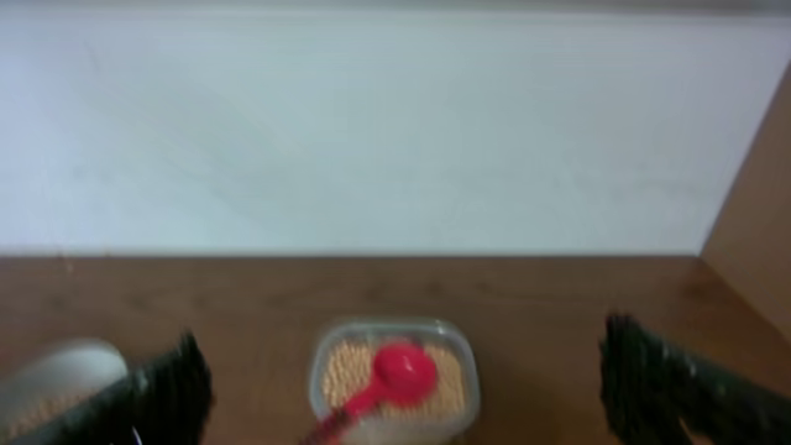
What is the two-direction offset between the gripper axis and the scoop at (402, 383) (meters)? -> 0.009 m right, 0.232 m down
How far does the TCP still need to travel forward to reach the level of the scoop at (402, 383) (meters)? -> about 0.213 m
